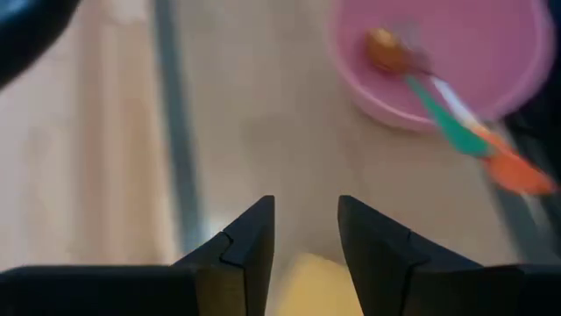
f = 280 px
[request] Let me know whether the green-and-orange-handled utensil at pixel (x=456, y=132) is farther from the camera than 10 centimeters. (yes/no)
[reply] Yes.
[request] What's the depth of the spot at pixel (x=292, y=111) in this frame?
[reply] Roughly 27.2 centimeters.
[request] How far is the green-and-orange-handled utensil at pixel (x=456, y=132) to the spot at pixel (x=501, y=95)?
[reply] Roughly 8.3 centimeters.
